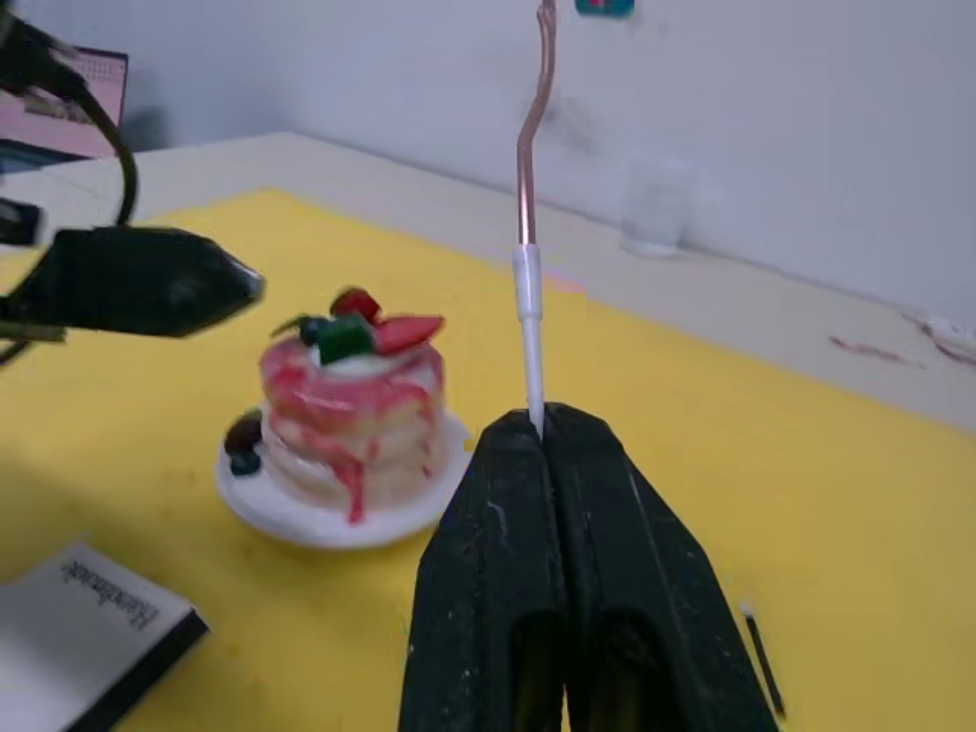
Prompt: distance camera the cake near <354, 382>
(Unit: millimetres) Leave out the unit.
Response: 242

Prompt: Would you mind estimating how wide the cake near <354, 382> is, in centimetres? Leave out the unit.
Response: 7.6

